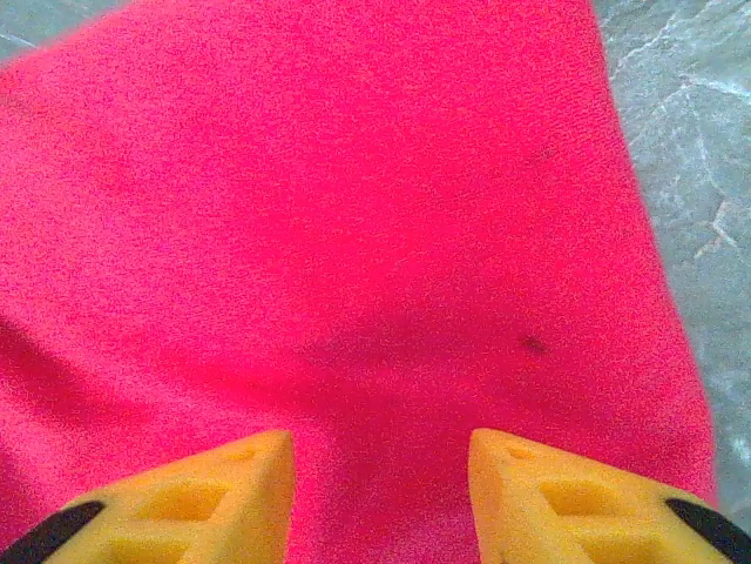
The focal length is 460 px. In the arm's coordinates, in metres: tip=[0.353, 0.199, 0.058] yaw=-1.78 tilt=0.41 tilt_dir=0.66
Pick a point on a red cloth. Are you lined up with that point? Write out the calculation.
Red cloth: pixel (350, 223)
Where the gripper would land: (414, 396)
Gap right in the picture ≈ -0.018 m
Gap up in the picture ≈ 0.043 m
Picture right, in the arm's axes = (cos(yaw), sin(yaw)) = (cos(-1.78), sin(-1.78)) = (-0.208, -0.978)
Picture up, in the arm's axes = (-sin(yaw), cos(yaw)) = (0.978, -0.208)
Move = gap right · picture right + gap up · picture up = -0.018 · (-0.208, -0.978) + 0.043 · (0.978, -0.208) = (0.046, 0.009) m
Target = tip + move = (0.353, 0.199) + (0.046, 0.009) = (0.399, 0.208) m
Length of the move = √(0.046² + 0.009²) = 0.047 m
Lined up (within 0.02 m)? 0.047 ≥ 0.02, so no
